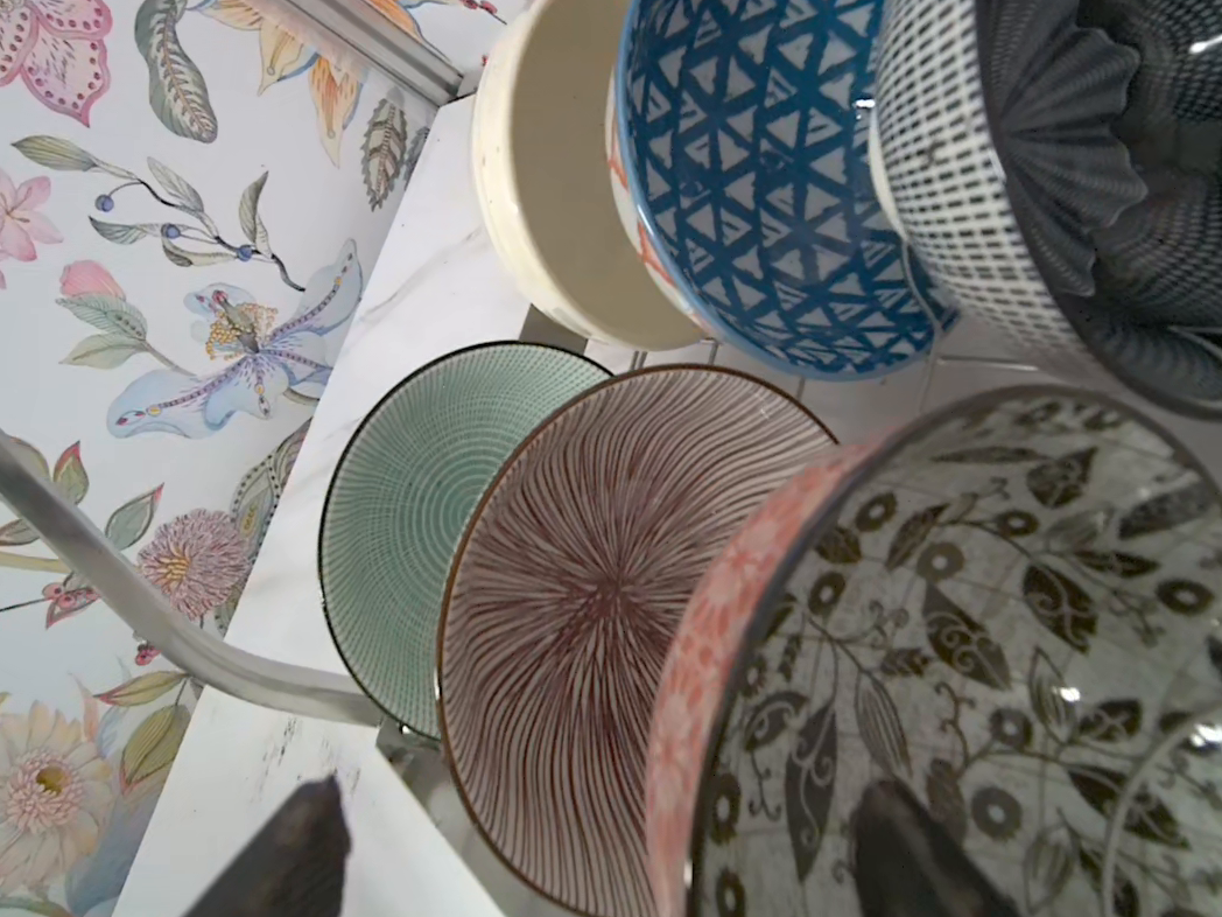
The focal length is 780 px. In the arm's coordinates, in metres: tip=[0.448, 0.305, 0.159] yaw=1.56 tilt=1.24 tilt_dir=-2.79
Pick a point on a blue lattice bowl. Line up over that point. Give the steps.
Blue lattice bowl: at (753, 20)
Going straight down, the gripper lands at: (651, 835)
Offset right in the image ≈ 0.021 m
Offset up in the image ≈ 0.196 m
Image right, in the arm's axes = (cos(yaw), sin(yaw)) = (cos(1.56), sin(1.56)) = (0.011, 1.000)
Image up, in the arm's axes = (-sin(yaw), cos(yaw)) = (-1.000, 0.011)
Move = offset right × image right + offset up × image up = 0.021 × (0.011, 1.000) + 0.196 × (-1.000, 0.011) = (-0.196, 0.023) m
Target = tip + move = (0.448, 0.305) + (-0.196, 0.023) = (0.252, 0.328) m
Length of the move = √((-0.196)² + 0.023²) = 0.197 m
Already lined up (within 0.02 m)? 0.197 ≥ 0.02, so no
